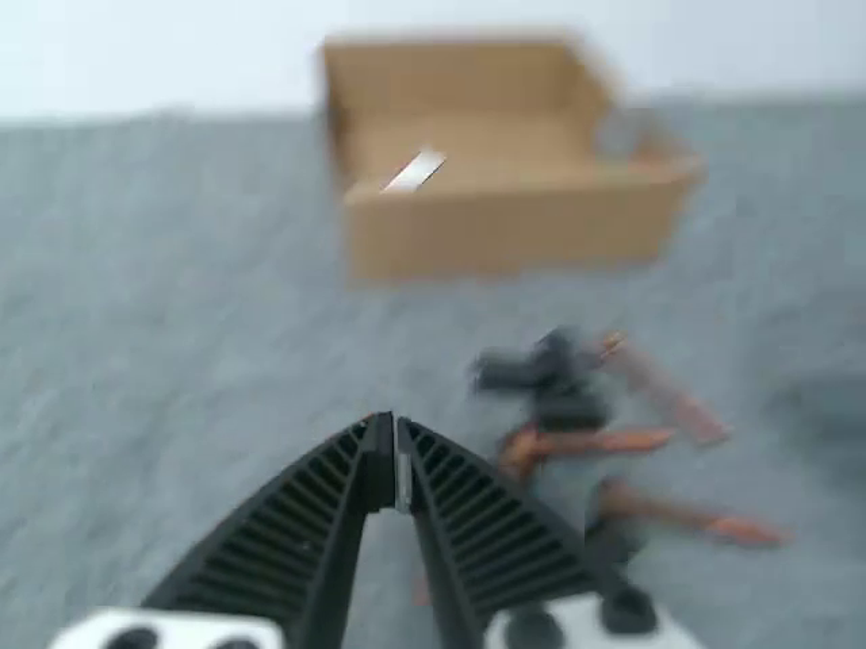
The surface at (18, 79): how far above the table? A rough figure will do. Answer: Its height is 1 inch.
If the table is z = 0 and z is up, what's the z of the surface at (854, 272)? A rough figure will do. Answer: It's 0 inches up.
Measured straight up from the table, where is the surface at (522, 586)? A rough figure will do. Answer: Its height is 6 inches.
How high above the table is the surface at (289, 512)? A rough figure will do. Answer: Its height is 6 inches.
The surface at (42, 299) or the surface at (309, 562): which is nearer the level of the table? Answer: The surface at (42, 299) is lower.
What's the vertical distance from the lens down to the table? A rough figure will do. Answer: It's 10 inches up.
